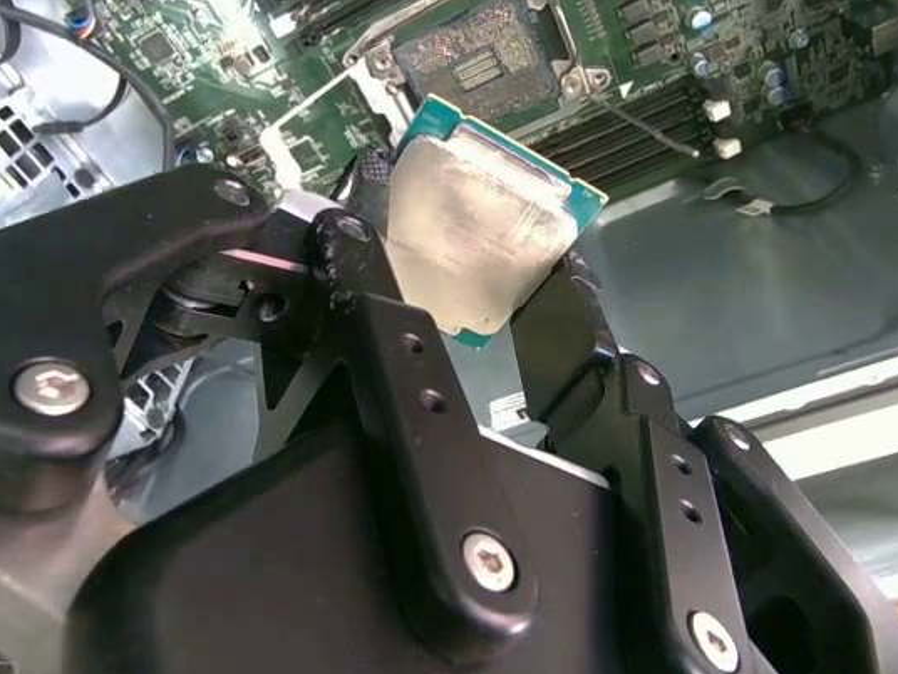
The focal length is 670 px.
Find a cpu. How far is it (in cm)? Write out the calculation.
Pixel: (483, 230)
Endpoints: (389, 183), (547, 275)
Size in the image = √((547 - 389)² + (275 - 183)²) = 183 px
Real size ≈ 4.1 cm
Distance = focal length × real size / size in the image = 670 × 4.1 / 183 = 15.0 cm
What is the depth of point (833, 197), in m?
0.264
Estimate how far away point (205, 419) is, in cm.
35.9
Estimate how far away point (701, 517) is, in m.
0.085
